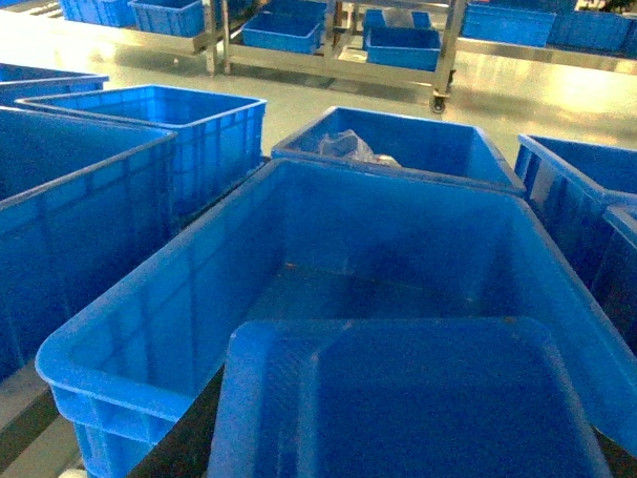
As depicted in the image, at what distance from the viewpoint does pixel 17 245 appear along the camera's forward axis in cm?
37.8

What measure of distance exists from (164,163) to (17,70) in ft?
2.561

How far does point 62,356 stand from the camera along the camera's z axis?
0.686ft

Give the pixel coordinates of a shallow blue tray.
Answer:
(404, 404)

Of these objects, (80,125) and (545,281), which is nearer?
(545,281)

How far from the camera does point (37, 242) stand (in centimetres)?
40.0

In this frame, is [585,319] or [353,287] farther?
[353,287]

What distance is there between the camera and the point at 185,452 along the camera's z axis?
0.071 m

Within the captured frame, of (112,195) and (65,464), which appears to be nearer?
(65,464)

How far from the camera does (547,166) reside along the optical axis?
738mm

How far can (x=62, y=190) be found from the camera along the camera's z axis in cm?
42.3

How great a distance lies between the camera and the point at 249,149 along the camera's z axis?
974 mm

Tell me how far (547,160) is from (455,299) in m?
0.341

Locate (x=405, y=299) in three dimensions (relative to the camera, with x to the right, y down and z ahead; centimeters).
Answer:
(11.7, 8.3, 56.8)

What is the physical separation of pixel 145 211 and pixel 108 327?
0.371 meters

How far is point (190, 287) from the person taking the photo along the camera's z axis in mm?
341

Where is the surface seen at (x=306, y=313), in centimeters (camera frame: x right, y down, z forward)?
(-1.4, 9.4, 53.0)

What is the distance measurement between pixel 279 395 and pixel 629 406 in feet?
0.803
